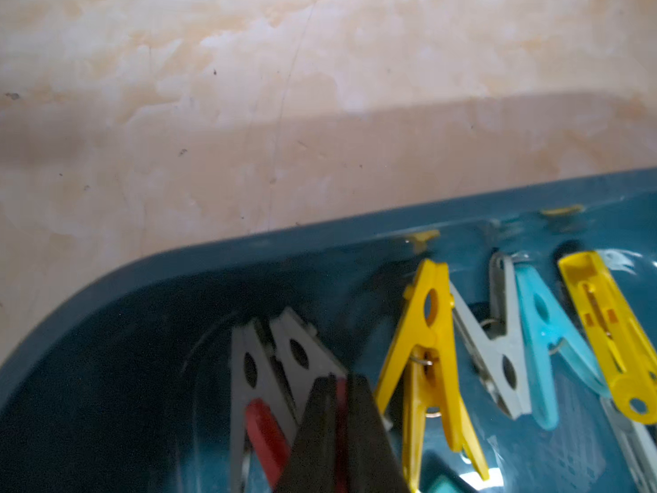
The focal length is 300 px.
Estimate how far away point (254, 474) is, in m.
0.106
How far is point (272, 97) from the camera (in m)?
0.138
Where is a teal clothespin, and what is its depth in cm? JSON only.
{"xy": [549, 330], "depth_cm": 11.5}
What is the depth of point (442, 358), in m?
0.099
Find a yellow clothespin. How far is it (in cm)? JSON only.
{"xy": [633, 367], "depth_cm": 10.7}
